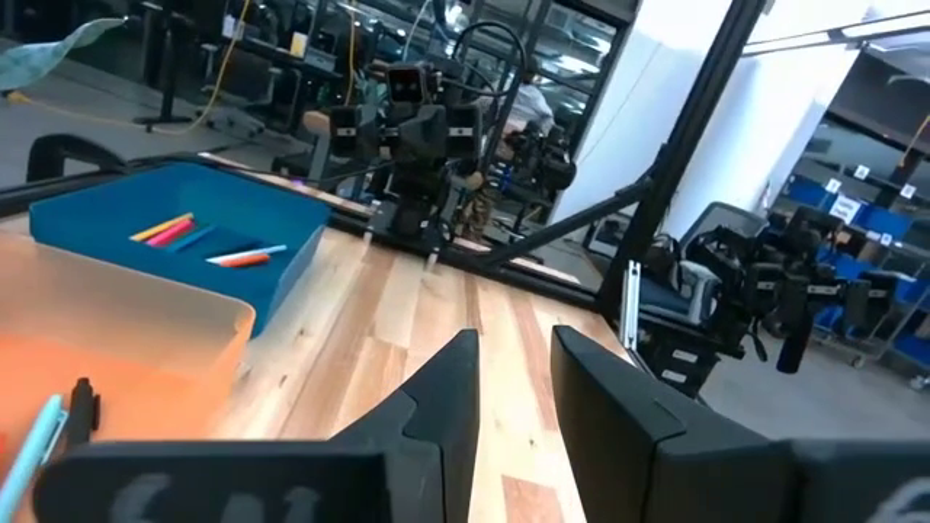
1. how far left-right is the blue pen seen at (37, 449) relative to the hand
A: right by 23.7 centimetres
B: left by 23.7 centimetres
B: left by 23.7 centimetres
2. Estimate depth: the blue pen seen at (37, 449).
A: 24.4 centimetres
B: 16.8 centimetres
C: 35.5 centimetres
D: 11.5 centimetres
A: 24.4 centimetres
3. In the gripper's frame, where vertically is the blue pen seen at (37, 449) compared with the gripper's line of pointing?
A: down by 11.8 centimetres
B: up by 11.8 centimetres
A: down by 11.8 centimetres
